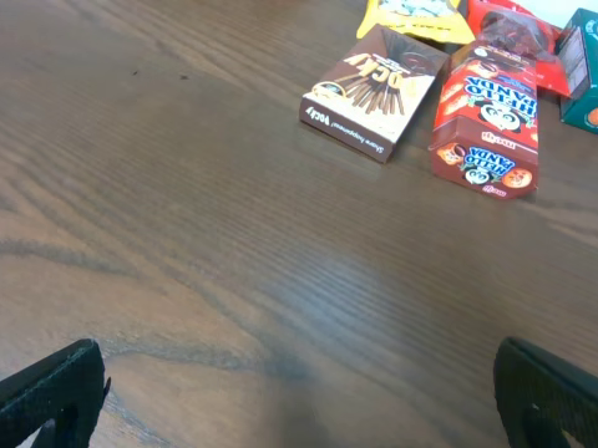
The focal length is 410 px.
Right or left: which way to slide the gripper toward the yellow packet at pixel 427,19? right
Which way must you shift to be aligned with the brown box at pixel 359,106: left or right? right
Does the TCP fall short of the brown box at pixel 359,106 after 0.1 m along its heading? yes
How far ahead along the tool axis is the yellow packet at pixel 427,19 from the TCP, in meters? 0.369 m
